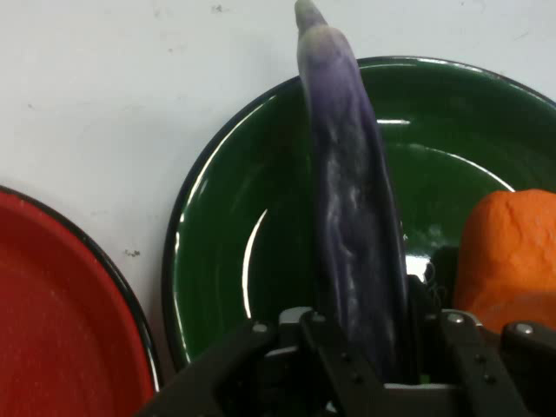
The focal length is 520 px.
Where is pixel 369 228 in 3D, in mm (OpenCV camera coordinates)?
(29, 6, 168)

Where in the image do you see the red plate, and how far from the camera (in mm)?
(61, 322), 232 mm

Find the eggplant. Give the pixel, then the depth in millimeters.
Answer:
(351,217), 170 millimeters

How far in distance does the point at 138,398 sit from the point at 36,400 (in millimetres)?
57

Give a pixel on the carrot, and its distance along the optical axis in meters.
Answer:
(512, 255), 0.193 meters

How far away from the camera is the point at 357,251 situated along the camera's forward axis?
16.6 cm

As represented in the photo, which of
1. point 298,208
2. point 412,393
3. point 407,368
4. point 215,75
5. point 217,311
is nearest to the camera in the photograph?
point 412,393

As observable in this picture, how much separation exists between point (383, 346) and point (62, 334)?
0.15 m

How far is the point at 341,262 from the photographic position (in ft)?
0.54

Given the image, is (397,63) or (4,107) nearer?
(397,63)

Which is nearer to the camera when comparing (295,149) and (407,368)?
(407,368)

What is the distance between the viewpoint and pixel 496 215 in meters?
0.20

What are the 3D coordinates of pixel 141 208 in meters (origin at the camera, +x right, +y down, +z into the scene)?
(-0.069, 0.000, 0.265)

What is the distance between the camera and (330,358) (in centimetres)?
11.1

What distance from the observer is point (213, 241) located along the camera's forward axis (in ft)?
0.77

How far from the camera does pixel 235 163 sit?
0.24 metres

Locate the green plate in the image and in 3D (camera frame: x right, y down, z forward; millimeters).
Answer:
[217,261], at (-27, 24, 236)

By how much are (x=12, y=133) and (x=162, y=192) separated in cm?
8.9

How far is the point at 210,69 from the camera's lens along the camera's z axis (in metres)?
0.30

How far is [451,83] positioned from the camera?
259mm
